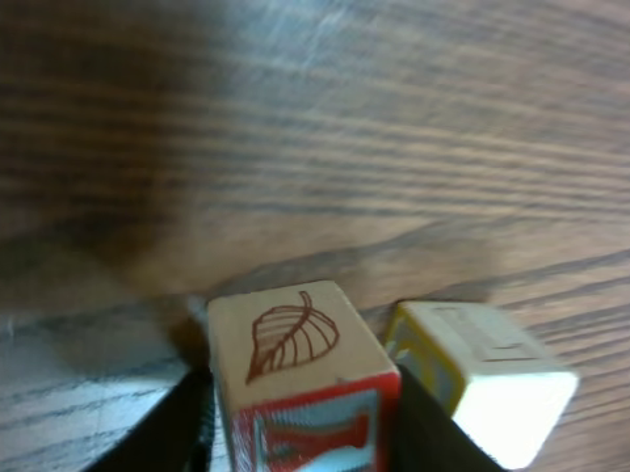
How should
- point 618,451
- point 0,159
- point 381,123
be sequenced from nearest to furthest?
point 0,159, point 381,123, point 618,451

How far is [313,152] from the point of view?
0.084 metres

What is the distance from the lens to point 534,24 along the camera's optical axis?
8.8 centimetres

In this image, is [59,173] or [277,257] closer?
[59,173]

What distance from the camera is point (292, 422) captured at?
6.9 centimetres

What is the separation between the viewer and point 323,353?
7.7 centimetres

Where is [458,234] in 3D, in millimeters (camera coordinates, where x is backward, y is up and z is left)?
(-105, 0, -35)

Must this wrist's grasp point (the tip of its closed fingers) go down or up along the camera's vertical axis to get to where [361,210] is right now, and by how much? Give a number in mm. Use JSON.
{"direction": "up", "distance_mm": 40}

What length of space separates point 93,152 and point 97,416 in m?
0.060

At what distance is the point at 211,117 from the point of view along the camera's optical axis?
0.244ft

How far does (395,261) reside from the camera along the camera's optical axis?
0.336 ft

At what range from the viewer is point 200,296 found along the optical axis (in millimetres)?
89

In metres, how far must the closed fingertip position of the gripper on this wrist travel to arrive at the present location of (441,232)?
0.051

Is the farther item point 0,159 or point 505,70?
point 505,70

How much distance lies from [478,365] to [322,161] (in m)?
0.052

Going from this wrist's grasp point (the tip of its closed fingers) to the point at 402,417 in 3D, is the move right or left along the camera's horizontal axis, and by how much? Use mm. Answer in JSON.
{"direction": "right", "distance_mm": 21}

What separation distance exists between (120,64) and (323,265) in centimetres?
5.6

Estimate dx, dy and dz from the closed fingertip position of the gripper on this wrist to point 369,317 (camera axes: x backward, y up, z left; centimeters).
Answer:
(-1.3, 1.3, -1.9)

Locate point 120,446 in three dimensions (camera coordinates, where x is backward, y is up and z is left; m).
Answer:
(-0.060, -0.030, 0.028)

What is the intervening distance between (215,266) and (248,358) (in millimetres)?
21

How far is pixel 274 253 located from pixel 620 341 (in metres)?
0.135

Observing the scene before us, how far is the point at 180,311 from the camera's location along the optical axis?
8.9 centimetres

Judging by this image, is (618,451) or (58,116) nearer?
(58,116)

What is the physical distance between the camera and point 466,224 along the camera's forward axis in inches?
4.13

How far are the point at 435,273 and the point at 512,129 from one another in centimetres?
3.8

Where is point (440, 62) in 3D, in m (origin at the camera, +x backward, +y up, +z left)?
(-0.085, 0.034, -0.024)

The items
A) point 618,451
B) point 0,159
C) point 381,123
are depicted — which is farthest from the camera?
point 618,451
